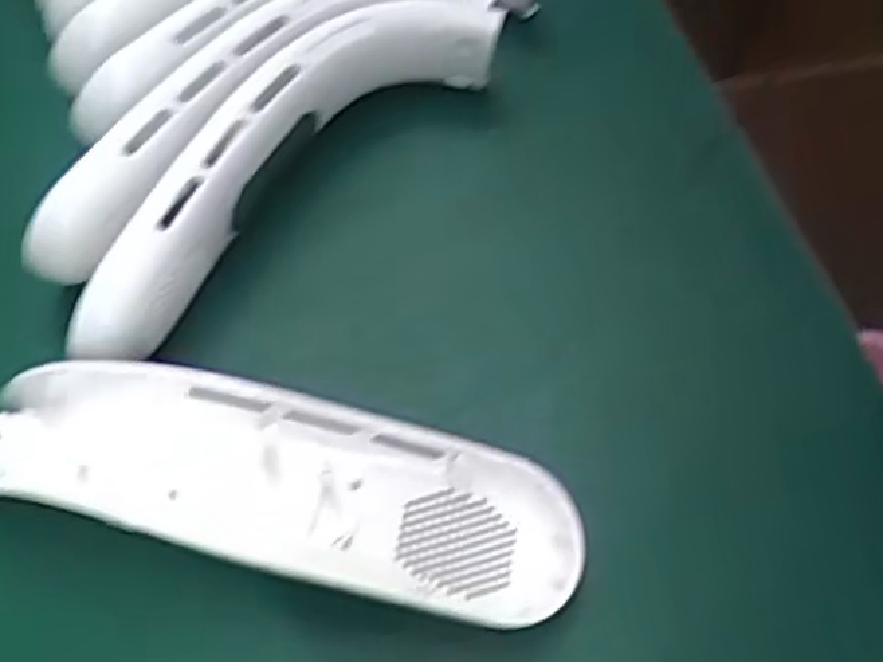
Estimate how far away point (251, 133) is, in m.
0.346
